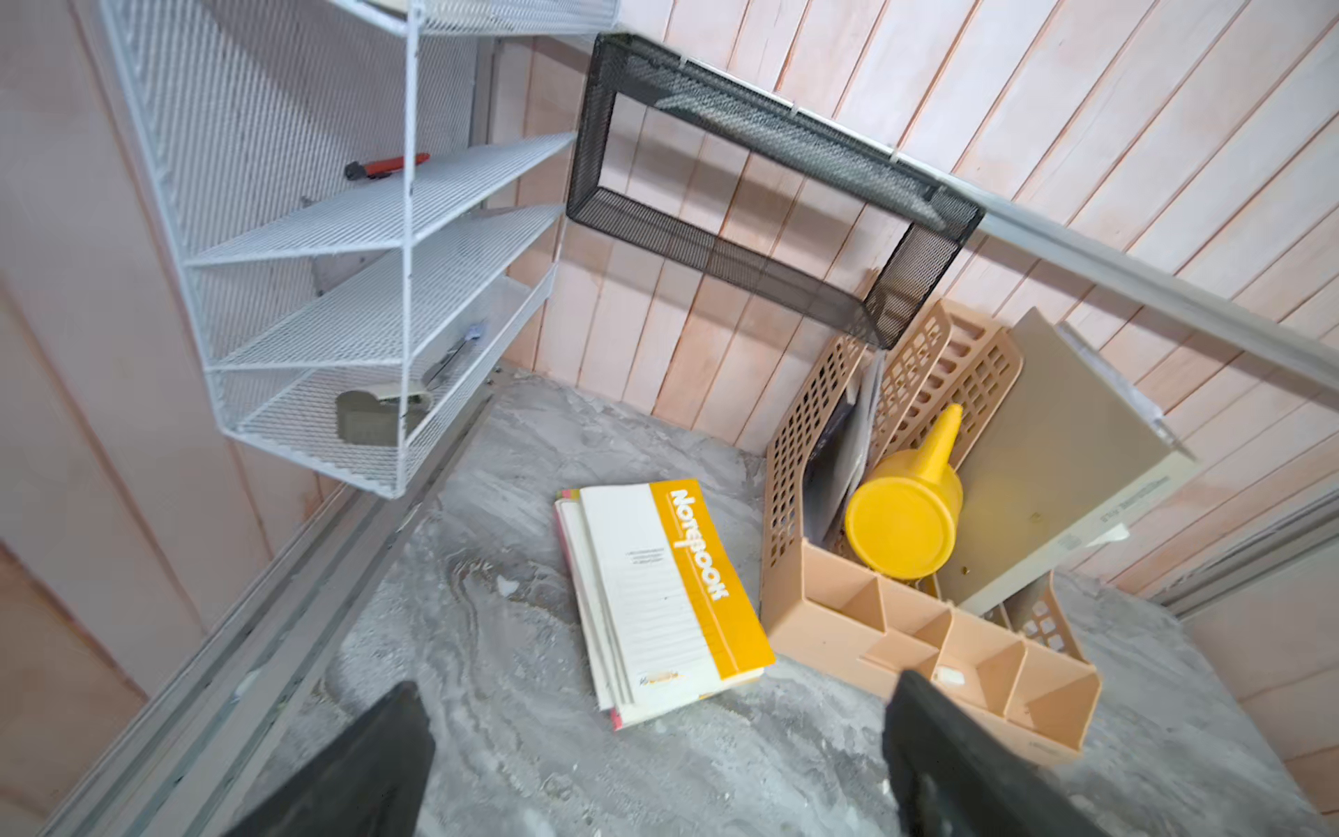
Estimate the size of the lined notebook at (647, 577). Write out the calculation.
True span ≈ 19.8 cm
Opposite edges: (614, 486), (693, 700)
Span in the image = √((693 − 614)² + (700 − 486)²) = 228 px
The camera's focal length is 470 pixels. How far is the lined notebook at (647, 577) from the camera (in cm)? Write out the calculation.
Depth = focal length × true span / span in the image = 470 × 19.8 / 228 = 40.8 cm
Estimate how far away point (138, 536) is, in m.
0.292
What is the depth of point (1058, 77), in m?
0.422
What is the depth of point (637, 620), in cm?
40.3
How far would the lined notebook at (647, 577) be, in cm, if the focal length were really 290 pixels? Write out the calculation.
Depth = focal length × true span / span in the image = 290 × 19.8 / 228 = 25.2 cm
